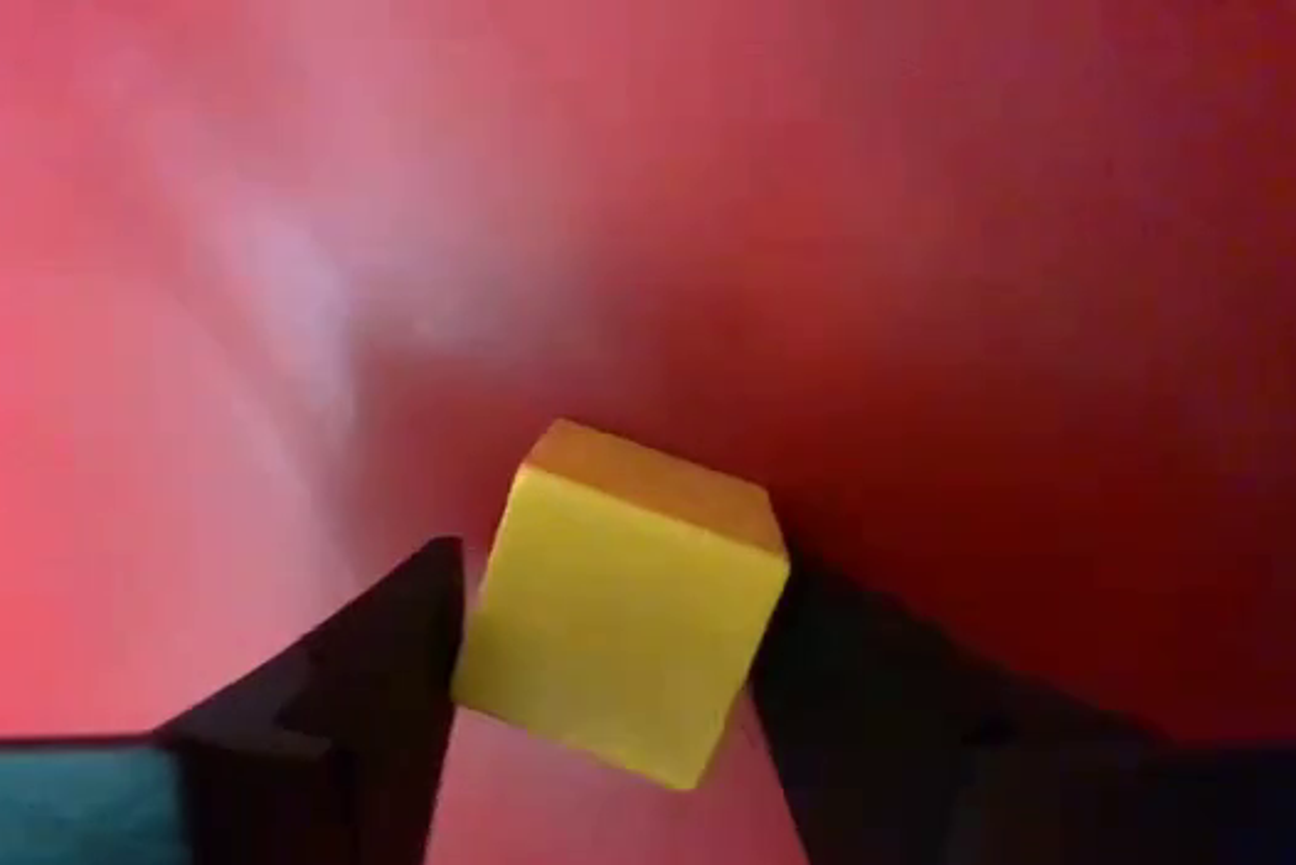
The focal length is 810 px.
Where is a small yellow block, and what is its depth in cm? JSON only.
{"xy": [636, 568], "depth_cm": 8.7}
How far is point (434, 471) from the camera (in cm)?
11.8
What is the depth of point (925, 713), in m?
0.066
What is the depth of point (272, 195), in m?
0.113
